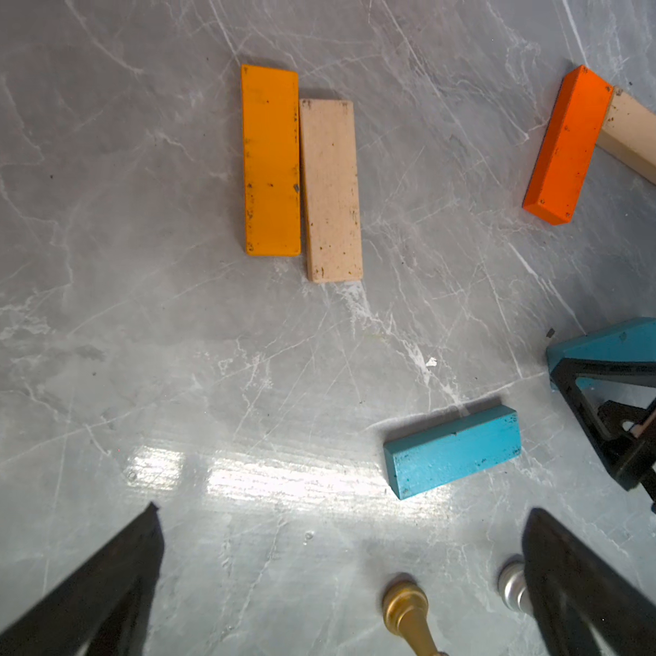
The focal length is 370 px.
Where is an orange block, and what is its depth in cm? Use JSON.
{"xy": [585, 97], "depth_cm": 23.5}
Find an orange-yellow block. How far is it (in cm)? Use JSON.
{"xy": [268, 85], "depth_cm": 18.5}
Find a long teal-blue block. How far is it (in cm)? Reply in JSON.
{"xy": [468, 445], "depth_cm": 23.2}
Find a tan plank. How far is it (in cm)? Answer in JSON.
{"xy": [326, 117], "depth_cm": 19.4}
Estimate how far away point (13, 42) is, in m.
0.167
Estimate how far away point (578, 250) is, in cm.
26.0
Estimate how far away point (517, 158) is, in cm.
24.2
